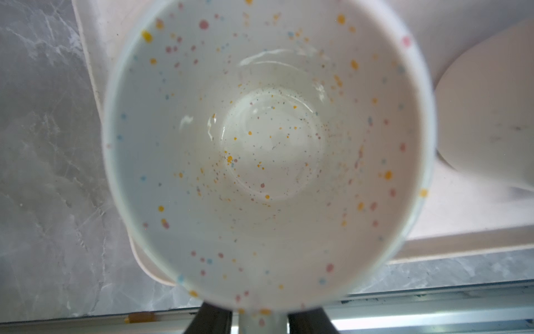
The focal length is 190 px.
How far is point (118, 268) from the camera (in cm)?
17.2
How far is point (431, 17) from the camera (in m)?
0.122
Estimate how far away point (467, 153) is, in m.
0.105
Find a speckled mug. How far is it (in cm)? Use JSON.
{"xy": [269, 130], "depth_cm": 13.8}
